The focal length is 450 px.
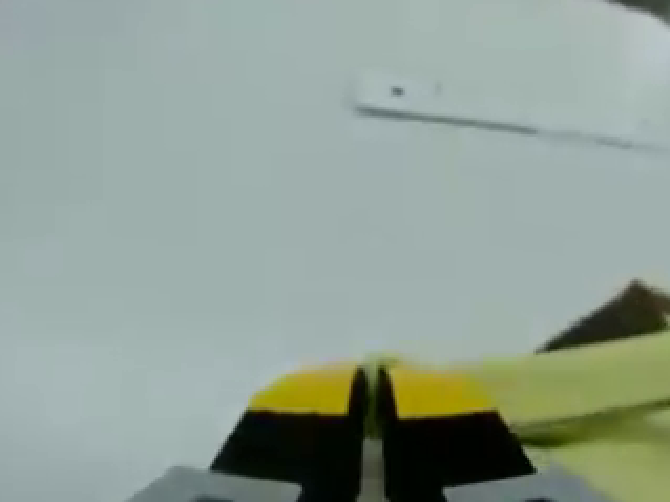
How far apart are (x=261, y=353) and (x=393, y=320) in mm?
52

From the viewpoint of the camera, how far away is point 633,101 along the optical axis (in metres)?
0.352

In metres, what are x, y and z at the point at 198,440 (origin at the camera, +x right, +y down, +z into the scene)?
(-0.045, 0.063, 0.133)

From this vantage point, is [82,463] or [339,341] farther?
[339,341]

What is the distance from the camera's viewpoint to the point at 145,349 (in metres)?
0.152

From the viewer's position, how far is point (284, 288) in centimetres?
17.9

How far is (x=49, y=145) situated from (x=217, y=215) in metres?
0.126

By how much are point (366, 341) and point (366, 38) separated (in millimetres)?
295

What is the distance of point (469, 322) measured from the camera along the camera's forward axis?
0.572 ft

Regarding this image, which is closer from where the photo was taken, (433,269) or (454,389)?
(454,389)

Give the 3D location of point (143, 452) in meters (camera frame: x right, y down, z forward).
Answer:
(-0.062, 0.068, 0.126)

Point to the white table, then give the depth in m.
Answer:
(55, 169), 0.210 m

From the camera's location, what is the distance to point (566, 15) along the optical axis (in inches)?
21.71

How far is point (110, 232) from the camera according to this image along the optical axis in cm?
18.7

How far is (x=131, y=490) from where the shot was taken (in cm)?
11.6

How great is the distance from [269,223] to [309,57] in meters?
0.185

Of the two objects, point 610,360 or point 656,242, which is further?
point 656,242

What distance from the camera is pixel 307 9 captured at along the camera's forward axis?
16.05 inches
